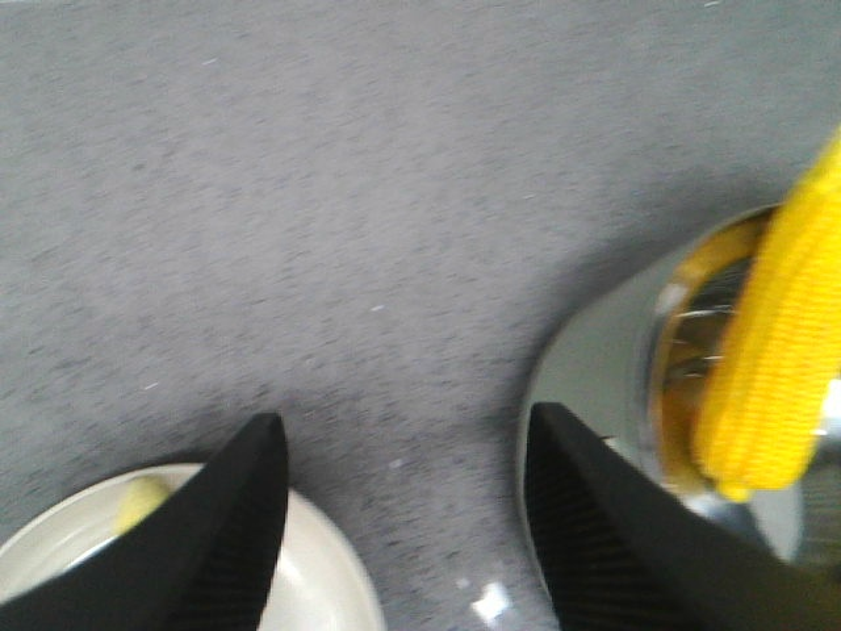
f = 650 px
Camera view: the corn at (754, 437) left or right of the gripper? right
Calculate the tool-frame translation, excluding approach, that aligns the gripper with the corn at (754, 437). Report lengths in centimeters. 16.2 cm to the right, 10.2 cm down
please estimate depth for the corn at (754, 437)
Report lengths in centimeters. 30.1 cm
